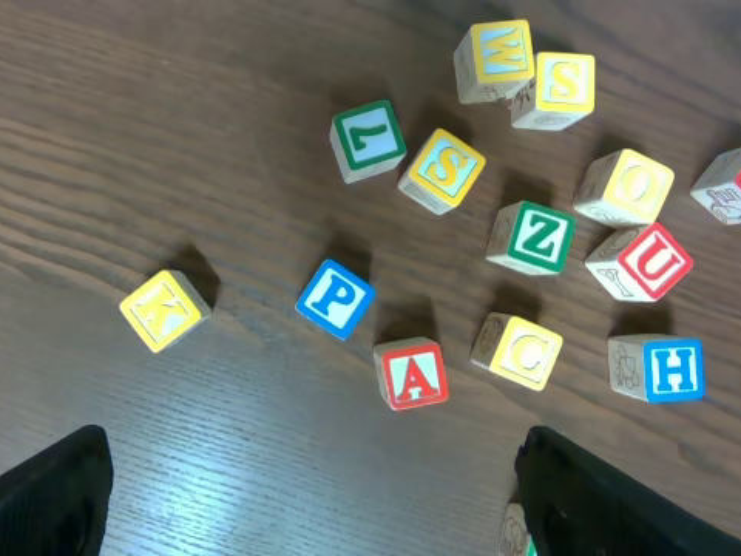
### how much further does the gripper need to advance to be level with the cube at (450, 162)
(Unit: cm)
17.9

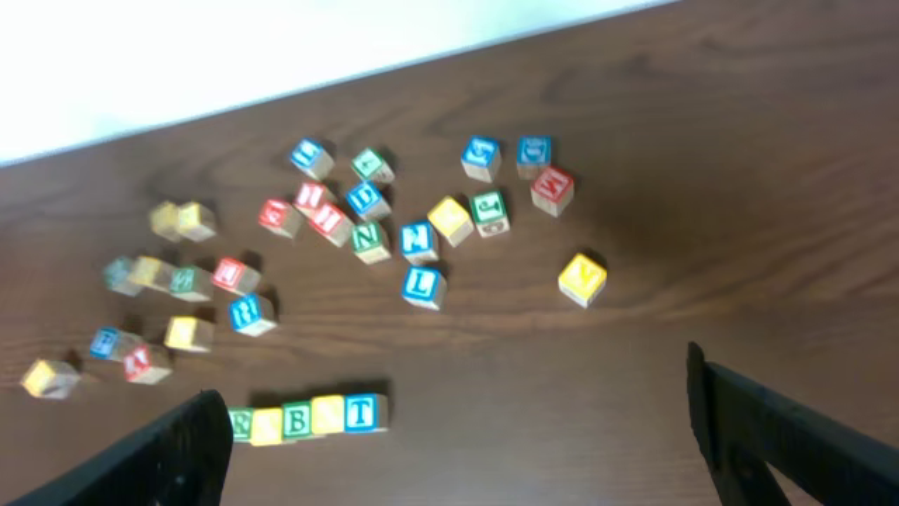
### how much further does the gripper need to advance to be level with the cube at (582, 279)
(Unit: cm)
27.3

